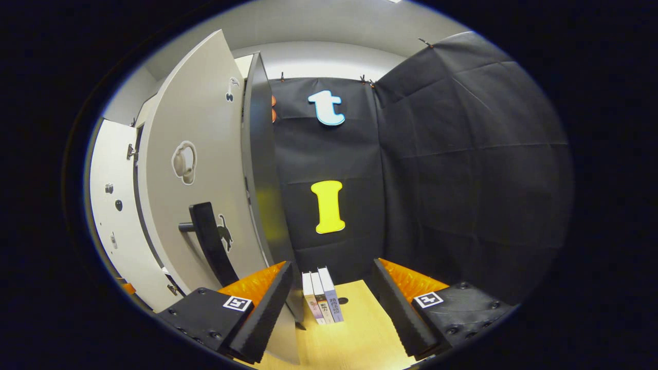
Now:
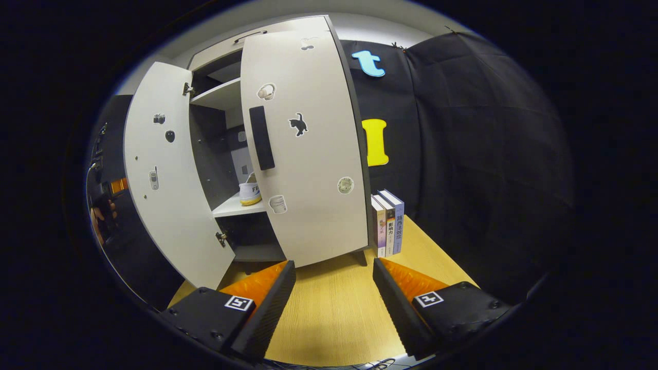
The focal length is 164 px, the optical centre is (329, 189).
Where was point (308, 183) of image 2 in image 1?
hidden
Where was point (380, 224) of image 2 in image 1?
[310, 304]
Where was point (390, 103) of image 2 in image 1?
[349, 157]
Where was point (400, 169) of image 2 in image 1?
[358, 232]
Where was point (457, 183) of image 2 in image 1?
[424, 246]
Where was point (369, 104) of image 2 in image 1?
[322, 161]
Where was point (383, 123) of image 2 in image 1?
[339, 184]
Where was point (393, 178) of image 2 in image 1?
[349, 244]
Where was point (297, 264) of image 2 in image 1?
hidden
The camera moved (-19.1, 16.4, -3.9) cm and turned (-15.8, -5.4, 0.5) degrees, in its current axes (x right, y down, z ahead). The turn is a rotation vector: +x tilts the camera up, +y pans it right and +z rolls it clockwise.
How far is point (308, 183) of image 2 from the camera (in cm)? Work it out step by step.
Match in image 1: hidden, so can't triangulate
Estimated depth: about 39.6 cm
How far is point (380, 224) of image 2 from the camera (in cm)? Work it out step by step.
Match in image 1: (310, 304)
Lens distortion: too large to triangulate
Estimated depth: about 53.7 cm
